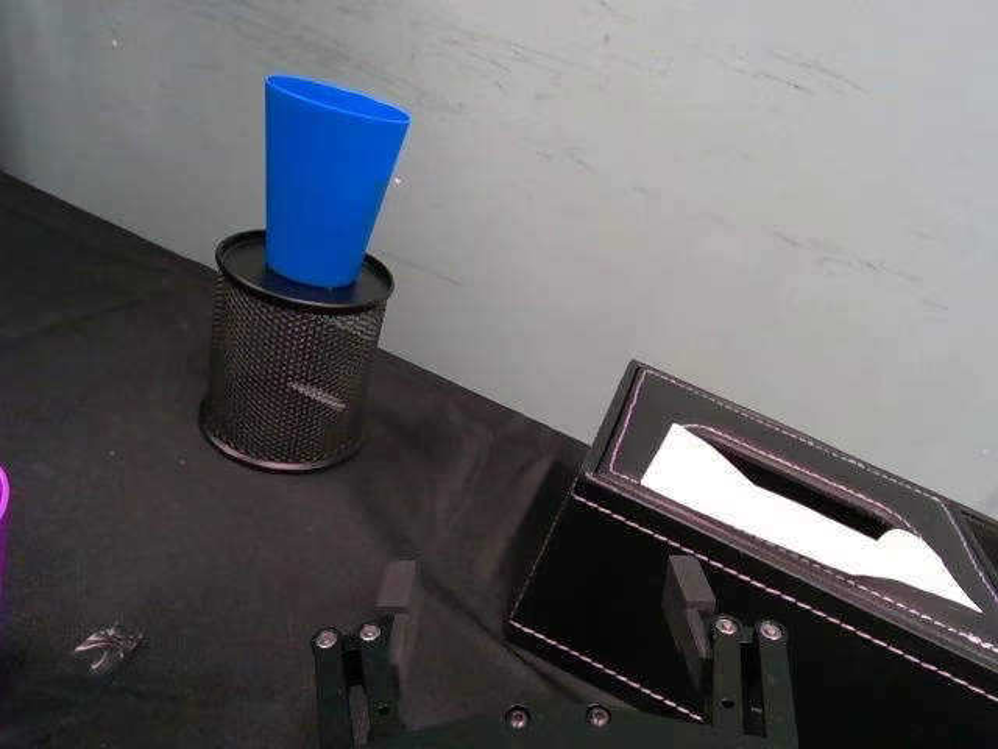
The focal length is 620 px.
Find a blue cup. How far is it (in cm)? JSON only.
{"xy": [334, 139], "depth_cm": 24.9}
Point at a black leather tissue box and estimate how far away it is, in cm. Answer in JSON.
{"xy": [892, 662], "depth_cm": 21.3}
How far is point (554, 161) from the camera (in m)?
0.653
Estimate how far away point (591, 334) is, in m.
0.716
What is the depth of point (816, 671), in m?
0.225
